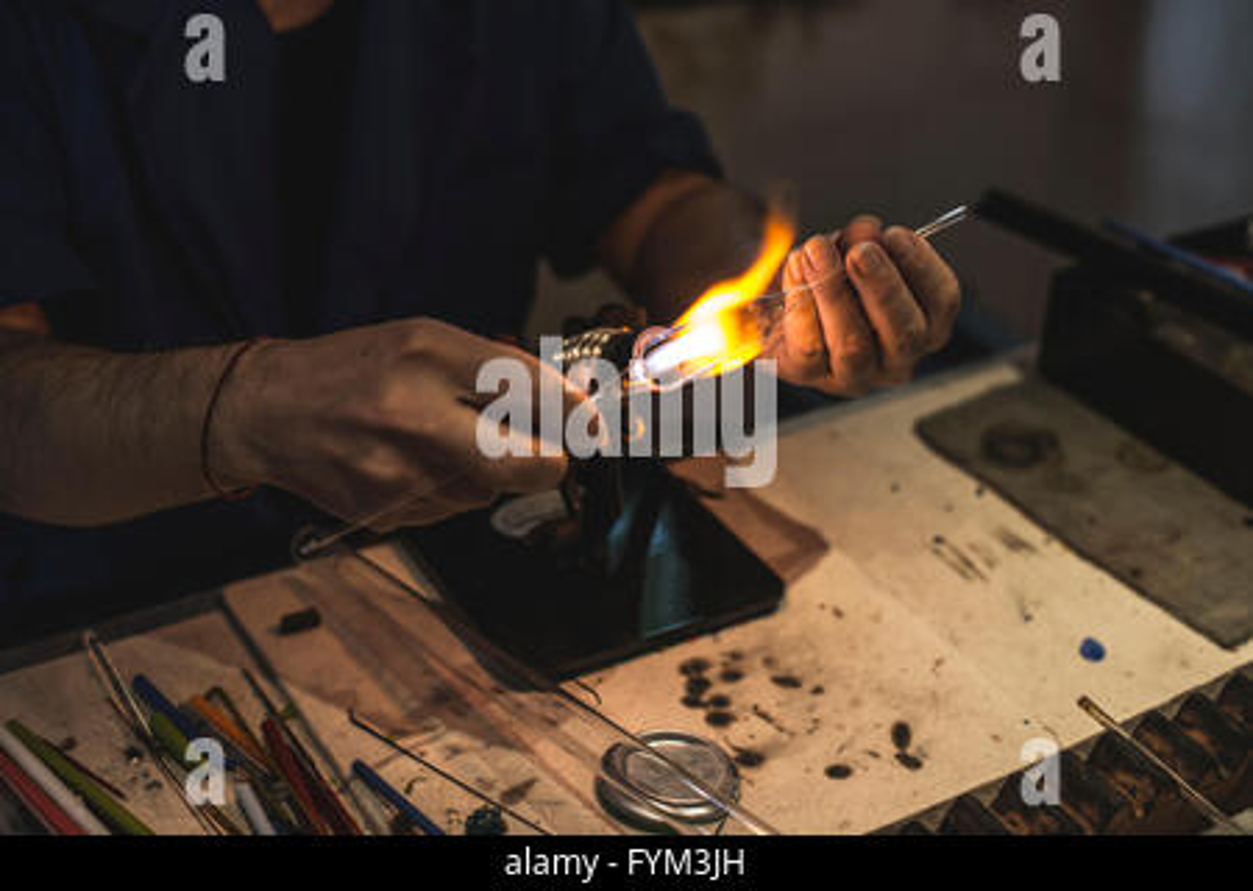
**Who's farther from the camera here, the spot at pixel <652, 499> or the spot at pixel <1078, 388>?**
The spot at pixel <1078, 388>.

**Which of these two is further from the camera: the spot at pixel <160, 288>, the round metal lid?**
The spot at pixel <160, 288>.

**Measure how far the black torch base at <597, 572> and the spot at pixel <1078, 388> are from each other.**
34.4 centimeters.

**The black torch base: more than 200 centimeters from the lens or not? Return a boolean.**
False

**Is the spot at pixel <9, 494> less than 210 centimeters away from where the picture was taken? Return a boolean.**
True

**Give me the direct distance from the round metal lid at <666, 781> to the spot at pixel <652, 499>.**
15.9 centimeters.

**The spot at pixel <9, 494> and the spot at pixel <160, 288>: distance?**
17.2 centimeters.

